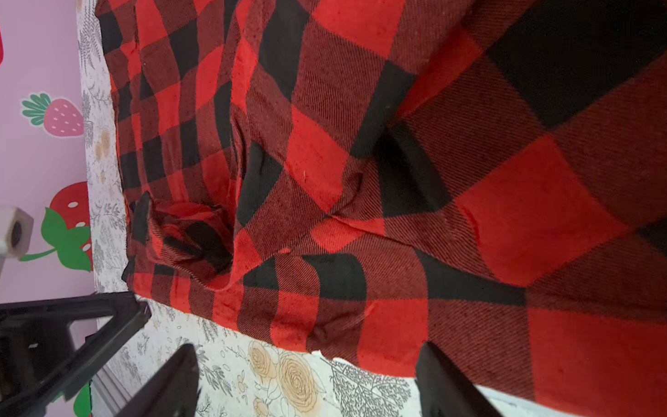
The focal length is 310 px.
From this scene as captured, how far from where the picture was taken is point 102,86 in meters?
0.418

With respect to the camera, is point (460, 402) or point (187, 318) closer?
point (460, 402)

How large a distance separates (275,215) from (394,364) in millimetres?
88

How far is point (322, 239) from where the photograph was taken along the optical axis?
16.6 cm

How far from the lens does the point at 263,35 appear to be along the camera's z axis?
0.139 meters

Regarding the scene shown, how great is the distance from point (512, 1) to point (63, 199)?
27.84 inches

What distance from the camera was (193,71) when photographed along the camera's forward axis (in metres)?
0.248

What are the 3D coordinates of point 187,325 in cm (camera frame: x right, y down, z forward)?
(-15.8, 11.7, 32.7)

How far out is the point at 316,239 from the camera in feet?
0.553

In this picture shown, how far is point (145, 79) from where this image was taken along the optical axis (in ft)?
0.973

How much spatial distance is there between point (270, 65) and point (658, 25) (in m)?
0.129

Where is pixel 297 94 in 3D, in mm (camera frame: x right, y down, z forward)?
(-16, -46, 128)

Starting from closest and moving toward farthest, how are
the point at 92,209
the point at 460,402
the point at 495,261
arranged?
the point at 460,402
the point at 495,261
the point at 92,209

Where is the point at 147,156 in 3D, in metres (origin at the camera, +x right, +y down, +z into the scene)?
(-0.201, -0.053, 0.315)

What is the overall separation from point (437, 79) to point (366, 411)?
17.8cm

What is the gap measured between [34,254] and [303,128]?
649mm

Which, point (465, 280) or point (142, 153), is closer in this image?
point (465, 280)

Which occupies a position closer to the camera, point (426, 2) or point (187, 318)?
point (426, 2)

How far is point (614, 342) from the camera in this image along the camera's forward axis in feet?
0.354

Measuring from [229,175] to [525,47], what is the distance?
0.623 feet

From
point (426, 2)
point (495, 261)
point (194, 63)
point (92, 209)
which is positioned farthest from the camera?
point (92, 209)

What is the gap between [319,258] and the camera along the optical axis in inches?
6.98

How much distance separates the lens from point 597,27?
9.7 centimetres
